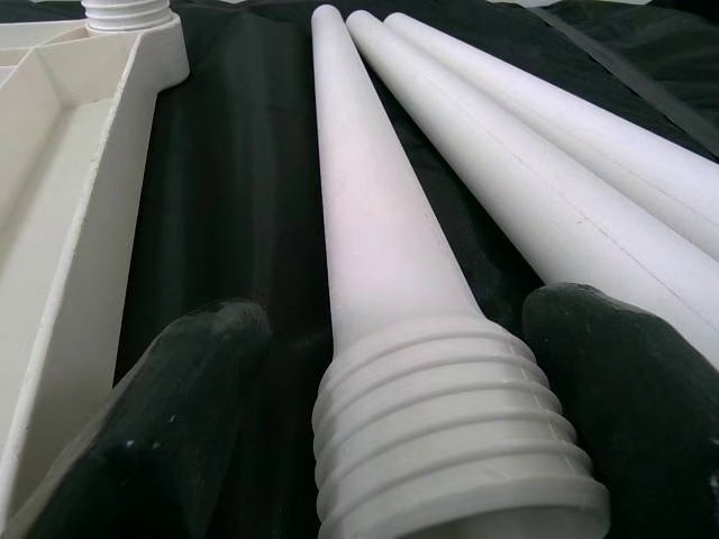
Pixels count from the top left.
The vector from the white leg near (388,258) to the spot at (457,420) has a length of 6 centimetres.
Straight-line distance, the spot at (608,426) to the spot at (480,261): 10 centimetres.
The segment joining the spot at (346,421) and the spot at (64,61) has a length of 27 centimetres.
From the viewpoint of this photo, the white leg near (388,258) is 12 centimetres away.
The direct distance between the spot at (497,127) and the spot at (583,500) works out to 14 centimetres.
